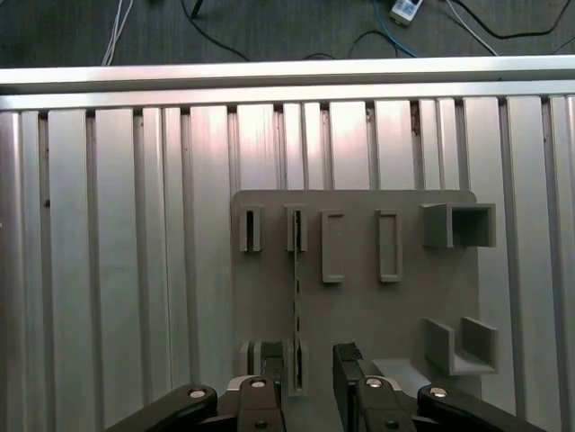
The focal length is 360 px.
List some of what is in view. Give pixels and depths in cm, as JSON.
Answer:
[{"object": "fixture plate", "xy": [368, 315], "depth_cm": 29.4}]

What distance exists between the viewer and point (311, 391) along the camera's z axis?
0.29 metres

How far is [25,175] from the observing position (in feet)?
0.97

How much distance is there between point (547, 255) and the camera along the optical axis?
309mm

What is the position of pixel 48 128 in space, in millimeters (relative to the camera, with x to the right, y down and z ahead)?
(-201, -79, 298)

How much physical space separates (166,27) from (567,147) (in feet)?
3.93

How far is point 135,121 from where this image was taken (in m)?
0.30

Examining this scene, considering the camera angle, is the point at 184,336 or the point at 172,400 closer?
the point at 172,400

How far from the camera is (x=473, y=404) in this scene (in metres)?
0.10

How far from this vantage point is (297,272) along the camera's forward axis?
292 mm

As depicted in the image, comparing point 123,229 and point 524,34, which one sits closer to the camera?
point 123,229

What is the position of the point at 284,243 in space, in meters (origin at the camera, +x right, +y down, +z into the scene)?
(-0.001, 0.018, 0.293)

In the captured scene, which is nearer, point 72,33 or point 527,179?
point 527,179

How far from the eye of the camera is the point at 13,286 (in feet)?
0.95

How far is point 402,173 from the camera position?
306 mm

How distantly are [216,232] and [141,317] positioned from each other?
0.09 meters

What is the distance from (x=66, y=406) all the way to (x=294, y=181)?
26.4cm
